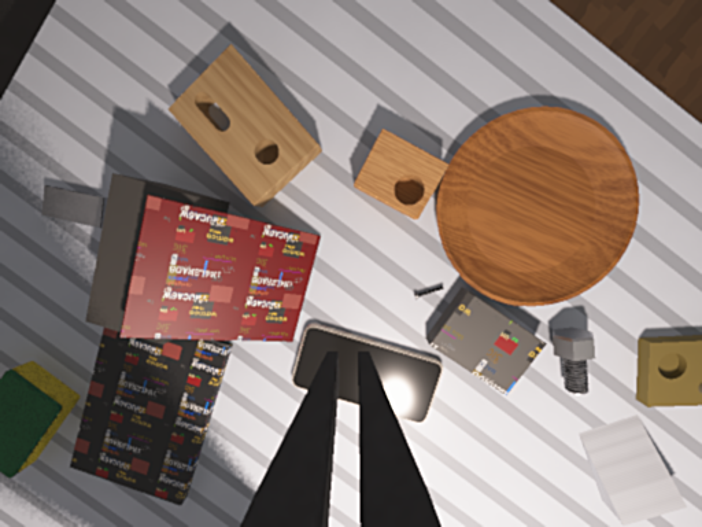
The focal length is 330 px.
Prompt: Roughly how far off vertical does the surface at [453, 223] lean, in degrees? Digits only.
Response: 69

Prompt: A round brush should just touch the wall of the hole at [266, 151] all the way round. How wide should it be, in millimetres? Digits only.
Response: 22

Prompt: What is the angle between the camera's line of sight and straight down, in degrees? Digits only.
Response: 7

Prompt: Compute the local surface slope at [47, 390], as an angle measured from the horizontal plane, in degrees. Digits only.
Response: 88

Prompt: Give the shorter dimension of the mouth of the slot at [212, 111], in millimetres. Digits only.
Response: 15

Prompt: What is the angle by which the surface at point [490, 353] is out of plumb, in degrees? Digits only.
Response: 90

